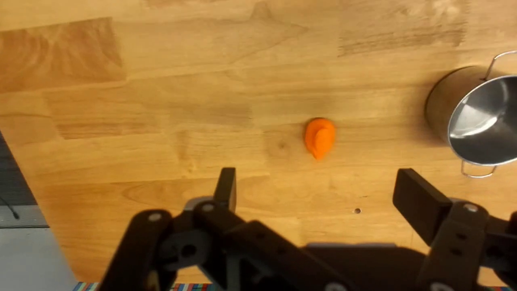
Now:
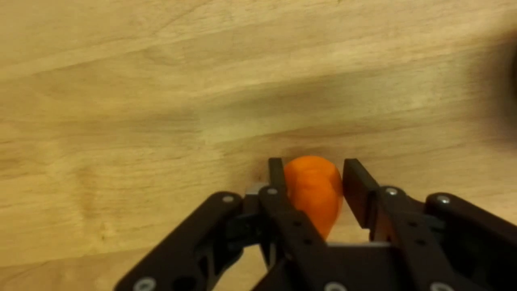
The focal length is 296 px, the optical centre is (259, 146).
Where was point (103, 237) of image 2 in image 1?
[190, 170]
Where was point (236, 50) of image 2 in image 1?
[277, 77]
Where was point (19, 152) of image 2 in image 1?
[145, 120]
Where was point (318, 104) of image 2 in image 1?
[319, 110]
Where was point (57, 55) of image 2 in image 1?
[173, 68]
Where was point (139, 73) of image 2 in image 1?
[220, 83]
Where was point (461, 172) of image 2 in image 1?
[392, 152]
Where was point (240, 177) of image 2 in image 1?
[271, 144]
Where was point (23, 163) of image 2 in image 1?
[146, 126]
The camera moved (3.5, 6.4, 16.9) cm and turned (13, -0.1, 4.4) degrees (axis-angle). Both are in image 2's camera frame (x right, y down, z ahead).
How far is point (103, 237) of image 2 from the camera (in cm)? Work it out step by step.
Match in image 1: (190, 170)
Lens distortion: small
Without the rotation = (190, 170) rotated by (-13, 0.1, -4.4) degrees = (192, 246)
Parallax in x = 192 - 103 = 89 px
Pixels from centre = 192 - 259 = -67 px
Depth = (focal length * move right - pixels from centre * move ahead) / parallax = (296 * 3.5 - (-67) * 16.9) / 89 = (1036 - (-1132.3)) / 89 = 2168.3 / 89 = 24.4 cm
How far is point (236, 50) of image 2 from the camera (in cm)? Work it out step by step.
Match in image 1: (277, 77)
Lens distortion: small
Without the rotation = (277, 77) rotated by (-13, 0.1, -4.4) degrees = (274, 144)
Parallax in y = 144 - 50 = 94 px
Pixels from centre = 144 - 146 = -2 px
Depth = (focal length * move down - pixels from centre * move ahead) / parallax = (296 * 6.4 - (-2) * 16.9) / 94 = (1894.4 - (-33.8)) / 94 = 1928.2 / 94 = 20.5 cm
